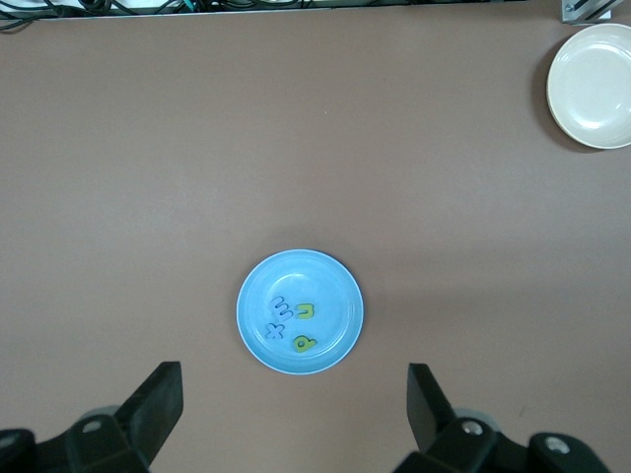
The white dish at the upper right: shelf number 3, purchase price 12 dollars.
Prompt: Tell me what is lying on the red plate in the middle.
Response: The plate in the middle is blue, not red, and it has small letter-shaped pieces on it.

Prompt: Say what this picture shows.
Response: A blue plate holding small letter-shaped pieces sits on a plain brownish surface, with a white dish at the upper right, cables along the top edge and two black gripper parts at the bottom.

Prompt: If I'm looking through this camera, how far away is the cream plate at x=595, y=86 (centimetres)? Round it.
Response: Around 63 centimeters.

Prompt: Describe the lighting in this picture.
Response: Soft, fairly even lighting

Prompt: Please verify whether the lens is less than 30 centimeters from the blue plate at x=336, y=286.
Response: No.

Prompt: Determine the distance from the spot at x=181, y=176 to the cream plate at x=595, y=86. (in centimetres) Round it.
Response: Around 70 centimeters.

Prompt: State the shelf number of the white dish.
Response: The white dish's shelf number is 3.

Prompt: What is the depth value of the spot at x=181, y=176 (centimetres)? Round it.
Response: Around 62 centimeters.

